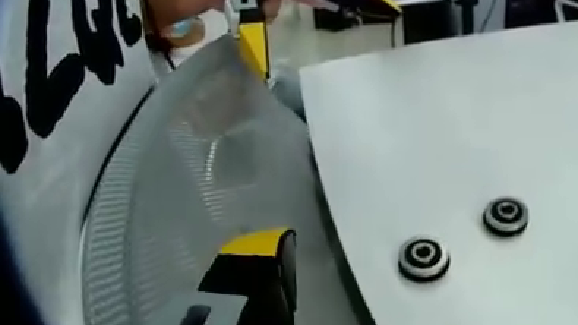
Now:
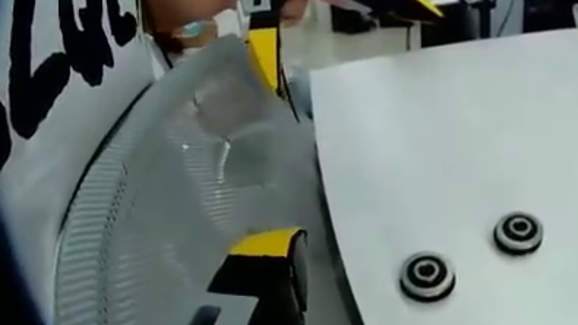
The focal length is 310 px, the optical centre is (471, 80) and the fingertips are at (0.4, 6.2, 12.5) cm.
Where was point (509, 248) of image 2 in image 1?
[498, 230]
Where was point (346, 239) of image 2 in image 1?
[343, 226]
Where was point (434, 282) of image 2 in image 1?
[430, 263]
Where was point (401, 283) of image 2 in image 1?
[399, 264]
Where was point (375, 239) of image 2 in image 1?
[371, 225]
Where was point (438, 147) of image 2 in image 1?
[426, 138]
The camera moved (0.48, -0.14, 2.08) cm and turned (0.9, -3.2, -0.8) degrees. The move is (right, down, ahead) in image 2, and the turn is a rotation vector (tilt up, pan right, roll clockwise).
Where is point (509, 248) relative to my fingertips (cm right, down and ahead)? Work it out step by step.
In image 1: (498, 230)
Lens distortion: too large to triangulate
Depth by eye ≈ 23.4 cm
Right of the camera ≈ 3.2 cm
Down from the camera ≈ 14.2 cm
From the fingertips = (right, down, depth) − fingertips = (3.2, 14.2, 23.4) − (0.4, 6.2, 12.5) = (2.8, 8.0, 10.9) cm
If I closed now, would that point be between the fingertips? no
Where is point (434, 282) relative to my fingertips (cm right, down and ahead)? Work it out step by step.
In image 1: (430, 263)
Lens distortion: too large to triangulate
Depth by eye ≈ 19.6 cm
Right of the camera ≈ -2.8 cm
Down from the camera ≈ 15.2 cm
From the fingertips = (right, down, depth) − fingertips = (-2.8, 15.2, 19.6) − (0.4, 6.2, 12.5) = (-3.2, 9.0, 7.1) cm
If I closed now, would that point be between the fingertips? no
